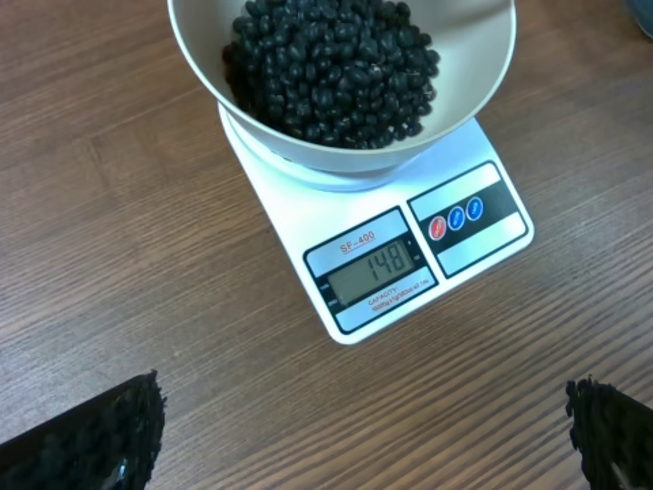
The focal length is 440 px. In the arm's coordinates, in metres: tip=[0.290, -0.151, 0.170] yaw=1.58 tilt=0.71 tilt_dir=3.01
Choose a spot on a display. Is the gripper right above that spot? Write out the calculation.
Display: pixel (387, 263)
Spot straight below the gripper: (340, 371)
Offset right in the image ≈ 0.026 m
Offset up in the image ≈ 0.065 m
Image right, in the arm's axes = (cos(yaw), sin(yaw)) = (cos(1.58), sin(1.58)) = (-0.009, 1.000)
Image up, in the arm's axes = (-sin(yaw), cos(yaw)) = (-1.000, -0.009)
Move = offset right × image right + offset up × image up = 0.026 × (-0.009, 1.000) + 0.065 × (-1.000, -0.009) = (-0.065, 0.025) m
Target = tip + move = (0.290, -0.151) + (-0.065, 0.025) = (0.225, -0.126) m
Distance to move = √((-0.065)² + 0.025²) = 0.070 m
Lined up (within 0.02 m)? 0.070 ≥ 0.02, so no
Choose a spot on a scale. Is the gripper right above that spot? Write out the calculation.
Scale: pixel (393, 233)
Spot straight below the gripper: (340, 371)
Offset right in the image ≈ 0.029 m
Offset up in the image ≈ 0.084 m
Image right, in the arm's axes = (cos(yaw), sin(yaw)) = (cos(1.58), sin(1.58)) = (-0.009, 1.000)
Image up, in the arm's axes = (-sin(yaw), cos(yaw)) = (-1.000, -0.009)
Move = offset right × image right + offset up × image up = 0.029 × (-0.009, 1.000) + 0.084 × (-1.000, -0.009) = (-0.084, 0.028) m
Target = tip + move = (0.290, -0.151) + (-0.084, 0.028) = (0.206, -0.123) m
Distance to move = √((-0.084)² + 0.028²) = 0.089 m
Lined up (within 0.02 m)? 0.089 ≥ 0.02, so no
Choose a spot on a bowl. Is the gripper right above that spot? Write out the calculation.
Bowl: pixel (468, 26)
Spot straight below the gripper: (340, 371)
Offset right in the image ≈ 0.065 m
Offset up in the image ≈ 0.197 m
Image right, in the arm's axes = (cos(yaw), sin(yaw)) = (cos(1.58), sin(1.58)) = (-0.009, 1.000)
Image up, in the arm's axes = (-sin(yaw), cos(yaw)) = (-1.000, -0.009)
Move = offset right × image right + offset up × image up = 0.065 × (-0.009, 1.000) + 0.197 × (-1.000, -0.009) = (-0.198, 0.063) m
Target = tip + move = (0.290, -0.151) + (-0.198, 0.063) = (0.092, -0.088) m
Distance to move = √((-0.198)² + 0.063²) = 0.208 m
Lined up (within 0.02 m)? 0.208 ≥ 0.02, so no
